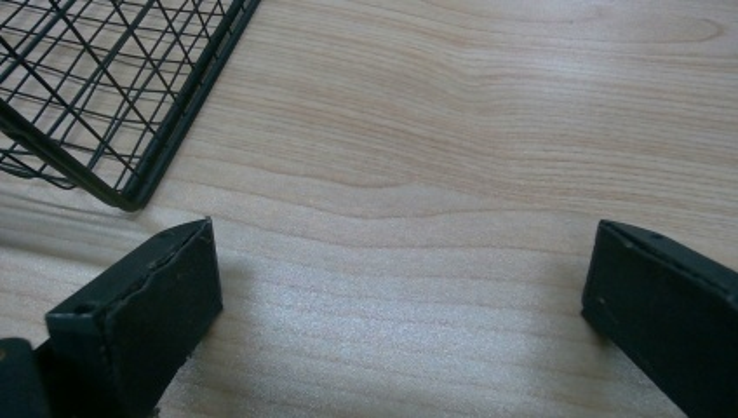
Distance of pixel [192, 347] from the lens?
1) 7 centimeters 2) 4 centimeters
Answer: 1
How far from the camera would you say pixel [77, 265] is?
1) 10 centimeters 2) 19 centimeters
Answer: 1
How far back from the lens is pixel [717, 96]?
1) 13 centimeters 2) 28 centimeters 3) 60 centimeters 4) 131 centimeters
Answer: 1
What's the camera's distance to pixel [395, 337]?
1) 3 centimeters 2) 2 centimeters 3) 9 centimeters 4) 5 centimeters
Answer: 3
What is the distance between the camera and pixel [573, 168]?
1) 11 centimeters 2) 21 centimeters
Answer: 1
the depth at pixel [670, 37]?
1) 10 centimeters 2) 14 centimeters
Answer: 2
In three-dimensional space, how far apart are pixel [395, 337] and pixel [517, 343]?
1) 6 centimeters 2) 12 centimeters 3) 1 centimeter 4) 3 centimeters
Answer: 4
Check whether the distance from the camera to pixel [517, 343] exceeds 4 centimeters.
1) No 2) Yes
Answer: 2
